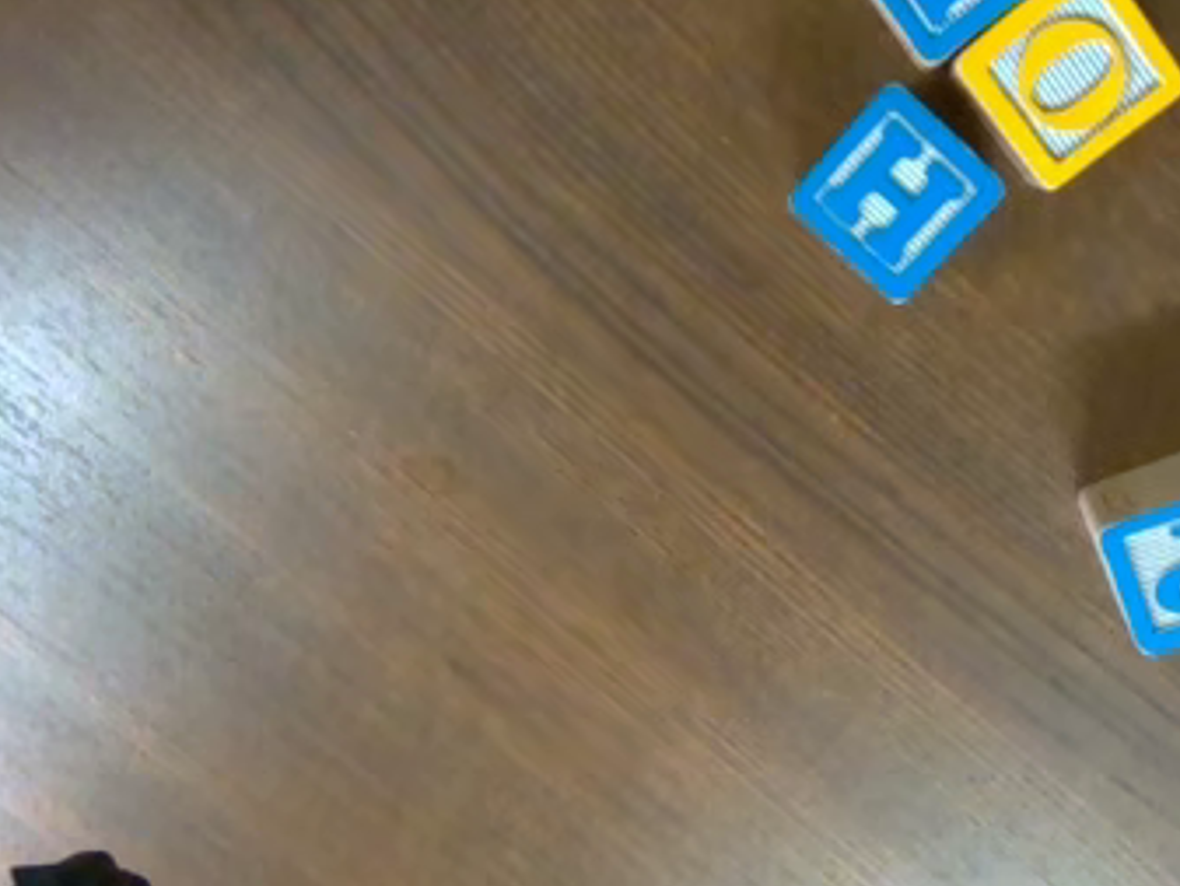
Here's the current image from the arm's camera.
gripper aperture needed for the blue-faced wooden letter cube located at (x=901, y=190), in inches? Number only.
1.2

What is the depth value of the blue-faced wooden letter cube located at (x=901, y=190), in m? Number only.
0.215

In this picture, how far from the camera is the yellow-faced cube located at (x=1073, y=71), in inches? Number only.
8.1

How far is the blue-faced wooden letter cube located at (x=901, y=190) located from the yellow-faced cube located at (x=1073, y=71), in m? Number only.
0.036

